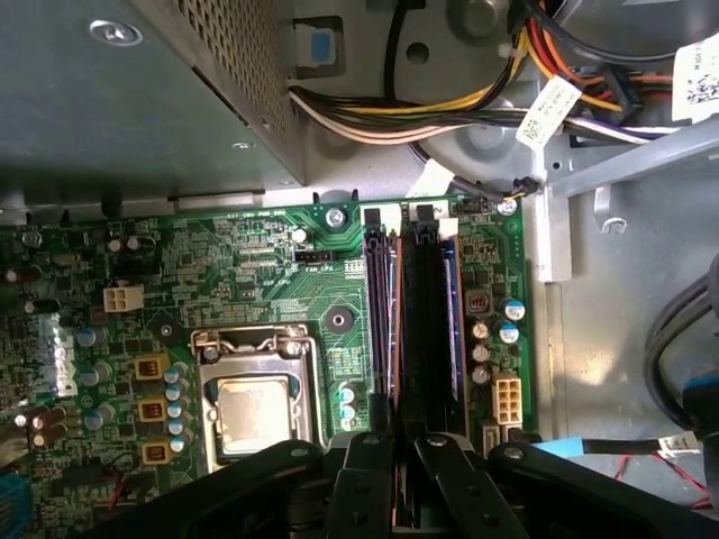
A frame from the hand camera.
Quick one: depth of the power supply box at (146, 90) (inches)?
around 3.1 in

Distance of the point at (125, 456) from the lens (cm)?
around 19.5 cm

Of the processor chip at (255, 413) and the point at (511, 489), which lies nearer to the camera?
the point at (511, 489)

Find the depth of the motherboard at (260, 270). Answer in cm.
around 19.0 cm

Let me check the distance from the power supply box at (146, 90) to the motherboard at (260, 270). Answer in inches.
around 4.5 in

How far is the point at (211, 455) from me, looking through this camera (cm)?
around 19.0 cm

